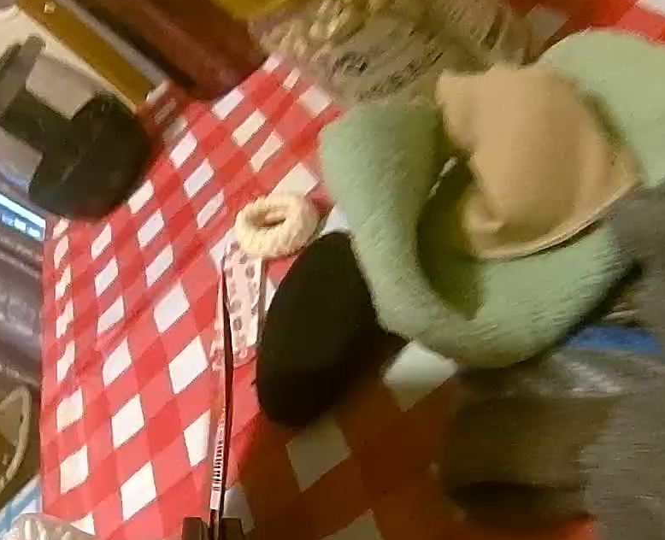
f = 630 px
Operator: Find the distance between the spot at pixel (28, 214) and the camera. Answer in millimeters.
Robot: around 1556 millimeters
Operator: Hey, which is nearer the camera, the spot at pixel (542, 440) or the spot at pixel (478, 124)?
Robot: the spot at pixel (542, 440)
Operator: How far is the spot at pixel (626, 504) from where the picture was taken, in millimeters?
Robot: around 147 millimeters
